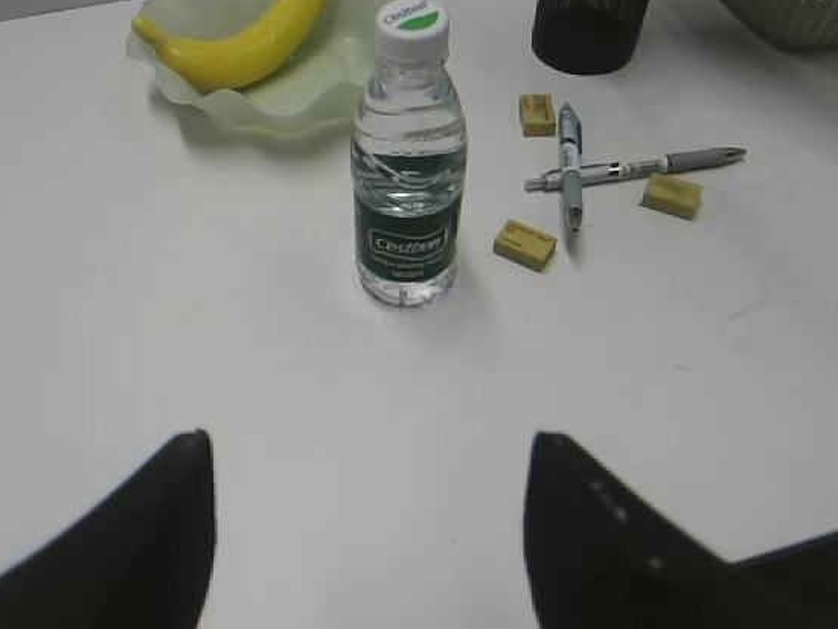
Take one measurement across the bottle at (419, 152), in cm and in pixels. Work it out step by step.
Actual size ≈ 5.4 cm
Opposite edges: (352, 152), (465, 152)
Size in the image = 465 - 352 = 113 px
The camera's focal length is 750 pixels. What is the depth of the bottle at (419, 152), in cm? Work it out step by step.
Depth = focal length × actual size / size in the image = 750 × 5.4 / 113 = 35.8 cm
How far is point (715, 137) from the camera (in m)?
0.514
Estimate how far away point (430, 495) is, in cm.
36.3
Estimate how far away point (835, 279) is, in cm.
43.4
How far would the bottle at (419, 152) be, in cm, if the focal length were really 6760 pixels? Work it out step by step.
Depth = focal length × actual size / size in the image = 6760 × 5.4 / 113 = 323.0 cm
